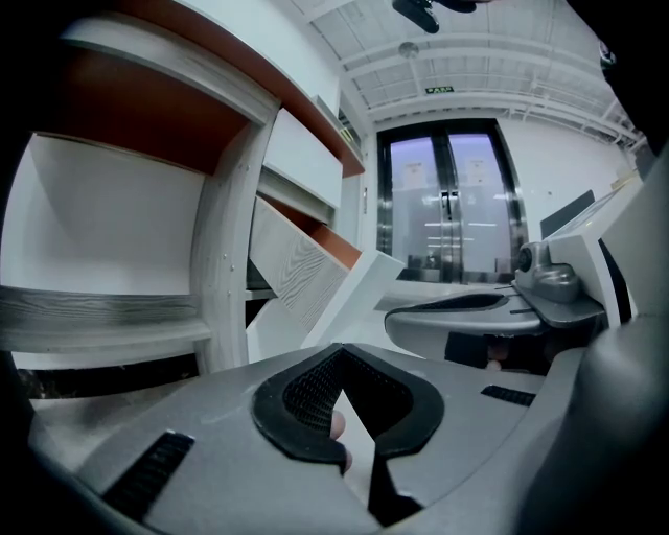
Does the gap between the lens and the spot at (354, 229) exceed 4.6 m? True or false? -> false
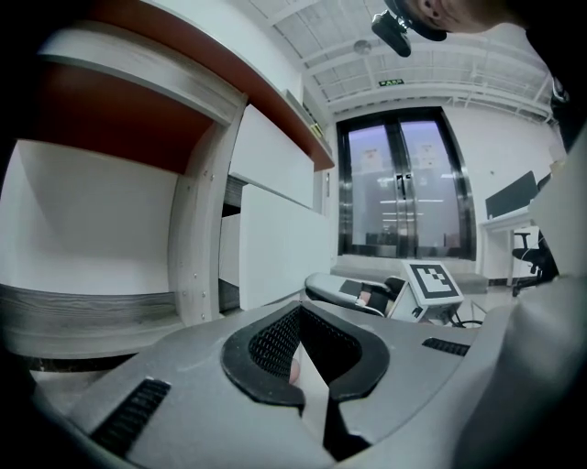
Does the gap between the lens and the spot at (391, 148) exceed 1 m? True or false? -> true
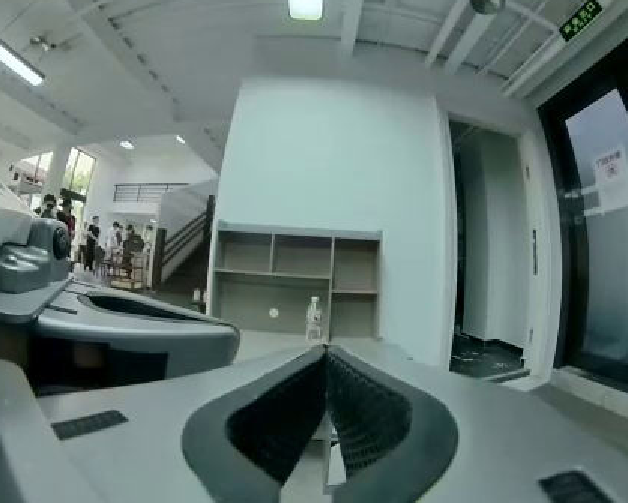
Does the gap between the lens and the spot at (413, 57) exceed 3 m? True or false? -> false
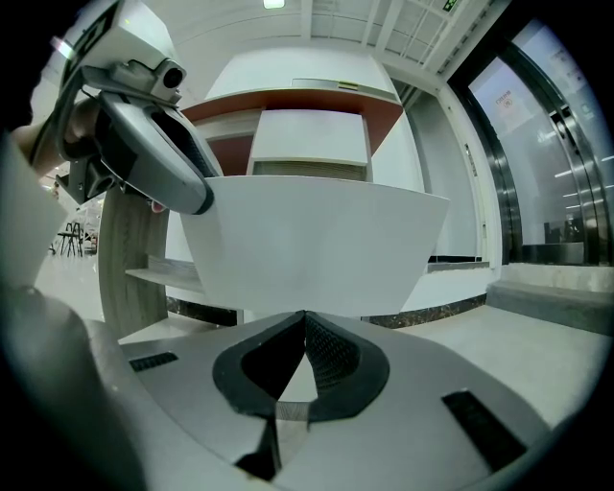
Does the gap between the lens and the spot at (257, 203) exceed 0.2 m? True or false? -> false
